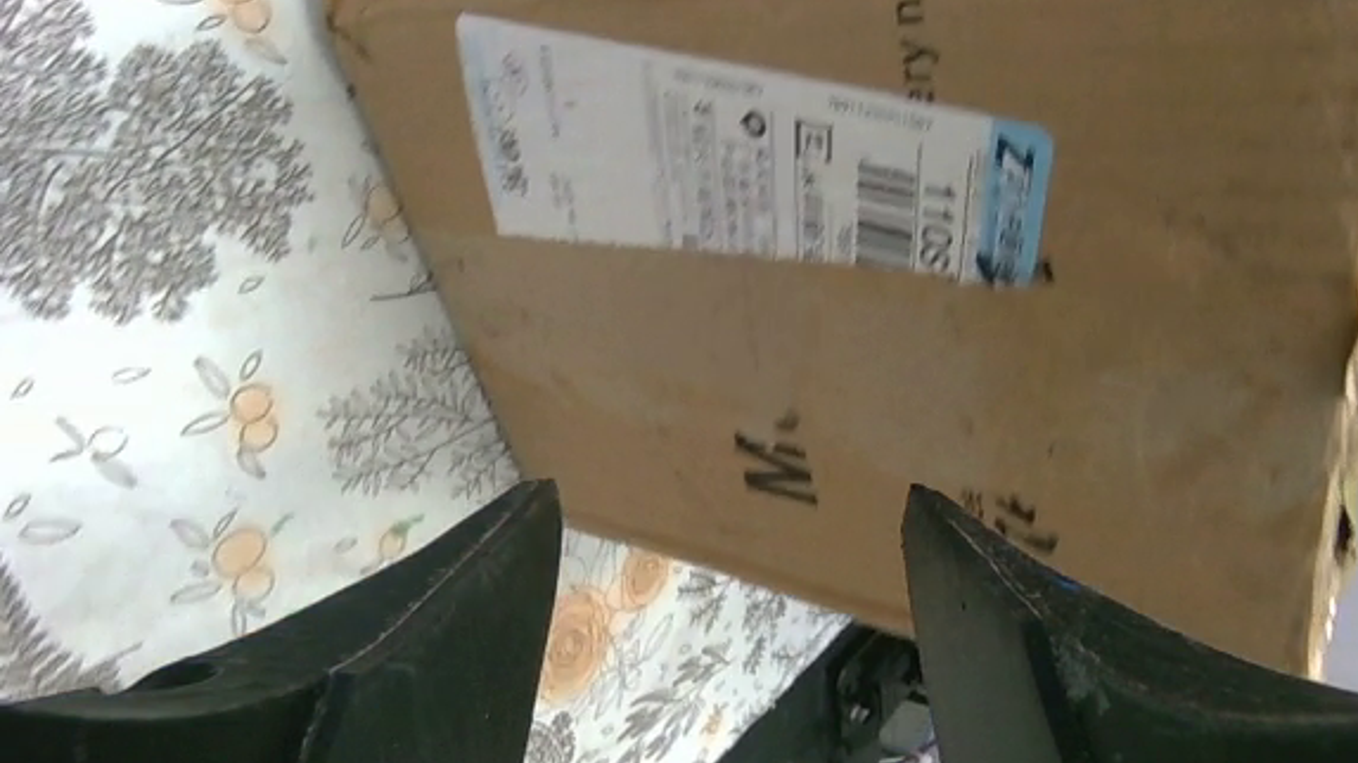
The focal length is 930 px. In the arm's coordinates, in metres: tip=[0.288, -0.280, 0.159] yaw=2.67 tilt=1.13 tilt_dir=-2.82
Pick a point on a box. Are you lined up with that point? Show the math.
Box: pixel (671, 114)
Where the gripper would land, going straight down: (268, 410)
Gap right in the image ≈ 0.025 m
Gap up in the image ≈ 0.065 m
Image right, in the arm's axes = (cos(yaw), sin(yaw)) = (cos(2.67), sin(2.67)) = (-0.891, 0.454)
Image up, in the arm's axes = (-sin(yaw), cos(yaw)) = (-0.454, -0.891)
Move = gap right · image right + gap up · image up = 0.025 · (-0.891, 0.454) + 0.065 · (-0.454, -0.891) = (-0.052, -0.047) m
New position = tip + move = (0.288, -0.280) + (-0.052, -0.047) = (0.236, -0.327) m
Length of the move = √((-0.052)² + (-0.047)²) = 0.070 m
Lined up (within 0.02 m)? 0.070 ≥ 0.02, so no
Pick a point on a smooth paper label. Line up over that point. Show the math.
Smooth paper label: pixel (612, 143)
Where the gripper would land, going straight down: (268, 410)
Gap right in the image ≈ 0.028 m
Gap up in the image ≈ 0.061 m
Image right, in the arm's axes = (cos(yaw), sin(yaw)) = (cos(2.67), sin(2.67)) = (-0.891, 0.454)
Image up, in the arm's axes = (-sin(yaw), cos(yaw)) = (-0.454, -0.891)
Move = gap right · image right + gap up · image up = 0.028 · (-0.891, 0.454) + 0.061 · (-0.454, -0.891) = (-0.053, -0.042) m
New position = tip + move = (0.288, -0.280) + (-0.053, -0.042) = (0.235, -0.322) m
Length of the move = √((-0.053)² + (-0.042)²) = 0.068 m
Lined up already (within 0.02 m)? 0.068 ≥ 0.02, so no
